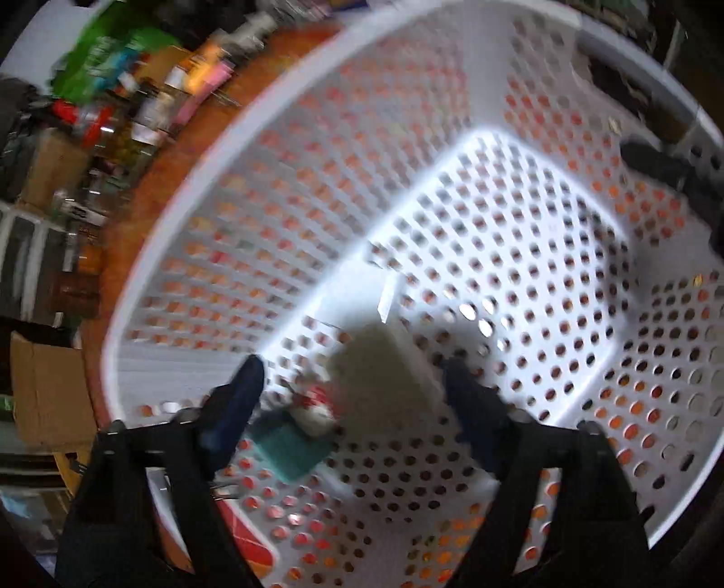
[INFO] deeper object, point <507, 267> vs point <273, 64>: point <273, 64>
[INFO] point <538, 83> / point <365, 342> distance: 8.0 inches
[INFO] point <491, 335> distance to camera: 6.3 inches
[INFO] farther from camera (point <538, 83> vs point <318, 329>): point <318, 329>
